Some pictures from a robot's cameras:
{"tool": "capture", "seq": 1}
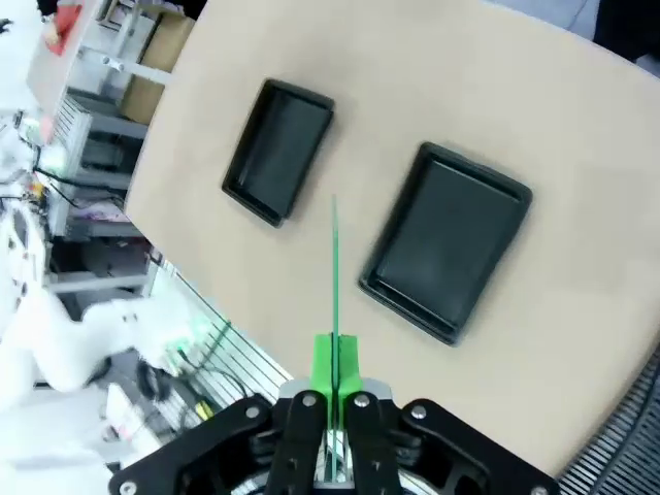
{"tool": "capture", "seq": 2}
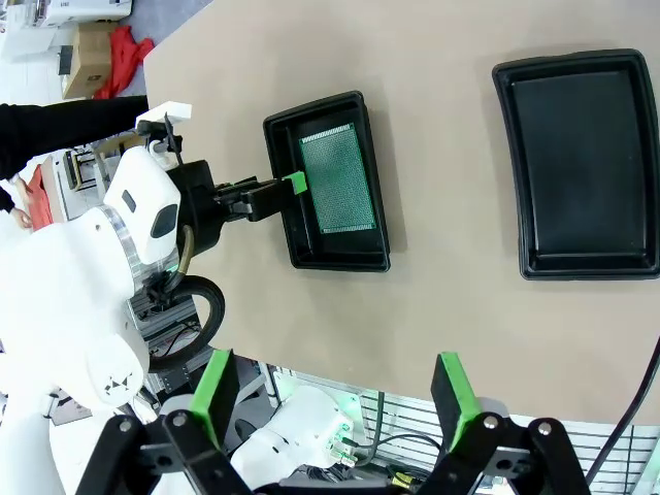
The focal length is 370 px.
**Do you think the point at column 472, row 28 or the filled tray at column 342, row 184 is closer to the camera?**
The point at column 472, row 28.

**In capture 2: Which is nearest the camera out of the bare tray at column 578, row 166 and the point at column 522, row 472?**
The point at column 522, row 472.

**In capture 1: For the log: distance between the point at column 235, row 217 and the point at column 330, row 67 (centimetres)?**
About 27.7 cm.

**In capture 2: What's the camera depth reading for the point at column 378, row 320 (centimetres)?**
About 45.0 cm.

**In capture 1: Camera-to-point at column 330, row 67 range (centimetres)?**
About 48.7 cm.

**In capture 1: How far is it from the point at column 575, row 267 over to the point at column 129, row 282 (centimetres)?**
About 227.4 cm.

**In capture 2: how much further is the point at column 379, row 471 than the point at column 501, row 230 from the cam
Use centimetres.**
About 39.9 cm.

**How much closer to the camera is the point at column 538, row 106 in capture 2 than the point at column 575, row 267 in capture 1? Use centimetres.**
6.7 cm.

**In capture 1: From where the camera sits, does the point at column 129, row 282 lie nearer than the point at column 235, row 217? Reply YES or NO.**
NO.

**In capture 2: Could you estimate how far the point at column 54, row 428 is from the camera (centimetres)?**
About 197.1 cm.

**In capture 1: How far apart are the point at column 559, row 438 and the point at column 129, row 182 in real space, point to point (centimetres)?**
About 196.6 cm.

